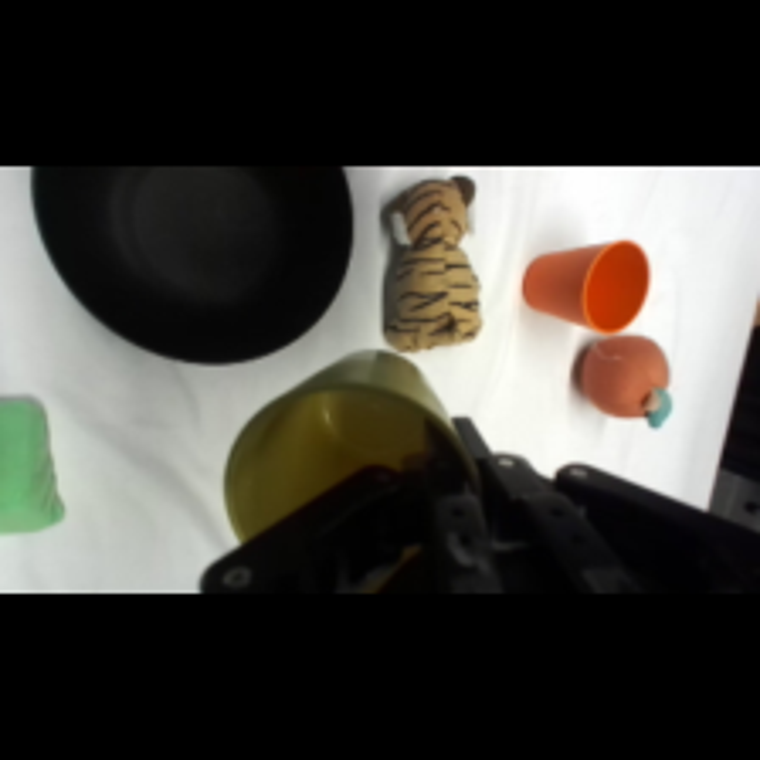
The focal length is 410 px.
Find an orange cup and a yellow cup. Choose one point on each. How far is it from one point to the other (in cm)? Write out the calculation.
Orange cup: at (602, 290), depth ≈ 40.2 cm
Yellow cup: at (374, 408), depth ≈ 19.4 cm
Difference across the image ≈ 24.3 cm
Depth difference = 40.2 − 19.4 = 20.8 cm
Straight-line distance = √(difference across the image² + depth difference²) = √(24.3² + 20.8²) = 32.0 cm
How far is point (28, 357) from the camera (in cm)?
27.5
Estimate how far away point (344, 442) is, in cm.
19.7
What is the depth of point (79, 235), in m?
0.235
